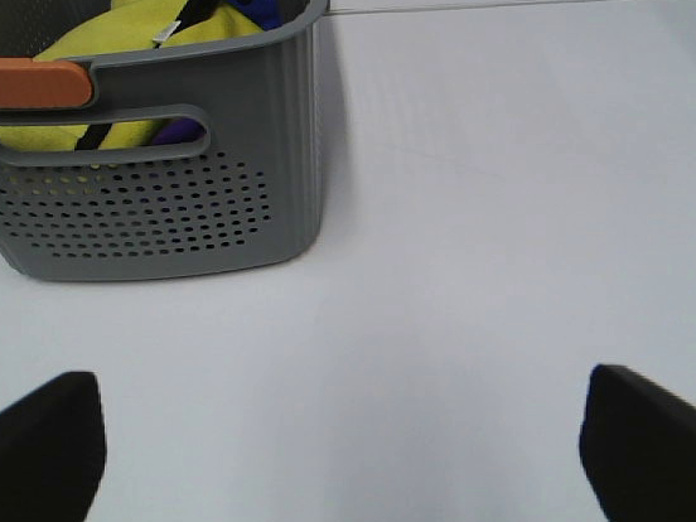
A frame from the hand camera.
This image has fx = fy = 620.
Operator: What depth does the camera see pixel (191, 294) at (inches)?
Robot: Approximately 16.7 inches.
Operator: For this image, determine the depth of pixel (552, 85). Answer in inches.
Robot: 22.0 inches from the camera.
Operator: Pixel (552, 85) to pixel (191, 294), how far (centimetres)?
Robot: About 36.7 centimetres.
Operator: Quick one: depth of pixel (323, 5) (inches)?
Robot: Pixel (323, 5) sits about 12.4 inches away.
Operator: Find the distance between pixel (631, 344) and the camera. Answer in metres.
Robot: The camera is 0.394 metres from pixel (631, 344).
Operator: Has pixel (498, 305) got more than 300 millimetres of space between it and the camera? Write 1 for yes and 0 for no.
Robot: 1
